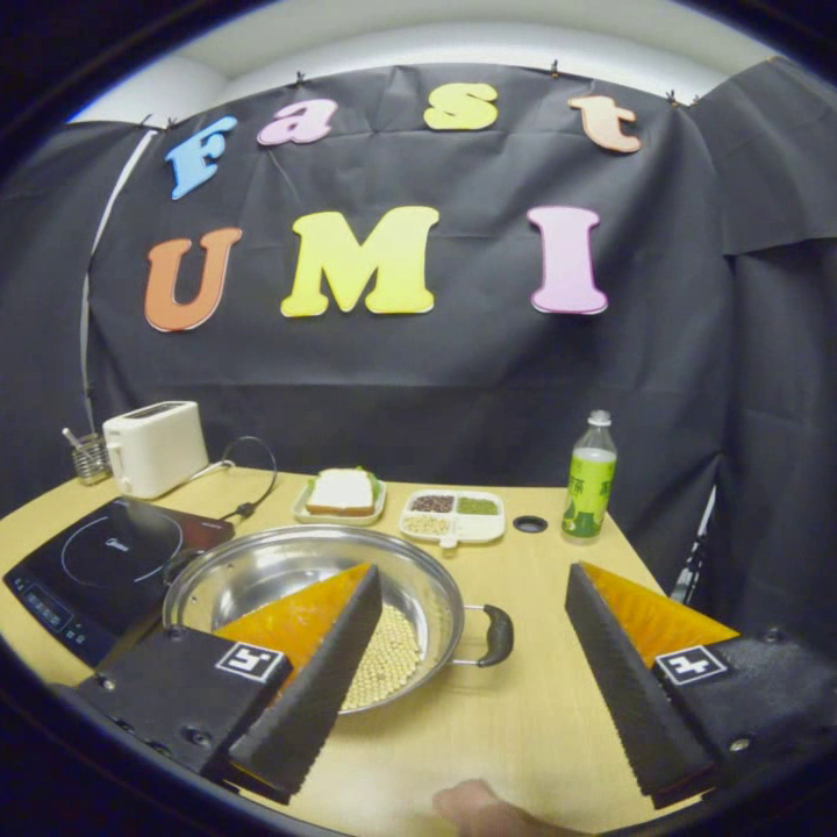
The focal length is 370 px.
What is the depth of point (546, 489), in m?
0.702
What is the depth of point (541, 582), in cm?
41.6
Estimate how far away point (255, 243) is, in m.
0.701
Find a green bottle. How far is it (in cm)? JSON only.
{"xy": [591, 472], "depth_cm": 47.5}
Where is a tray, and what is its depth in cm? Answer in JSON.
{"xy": [466, 527], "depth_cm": 53.3}
